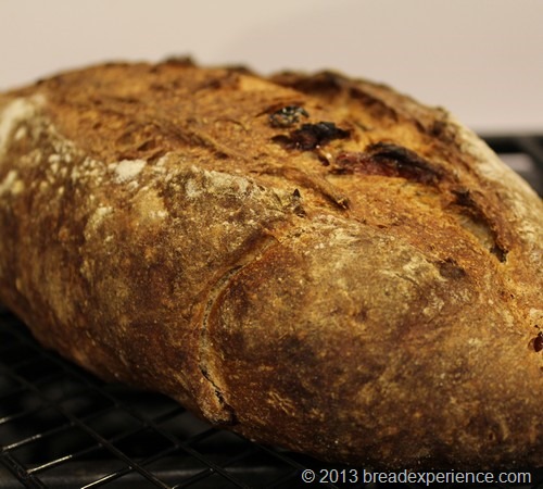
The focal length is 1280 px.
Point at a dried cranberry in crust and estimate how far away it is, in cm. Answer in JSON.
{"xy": [287, 116], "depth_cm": 40.0}
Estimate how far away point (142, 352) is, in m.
0.381
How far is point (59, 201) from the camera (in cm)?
41.1
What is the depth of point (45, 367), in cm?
45.1
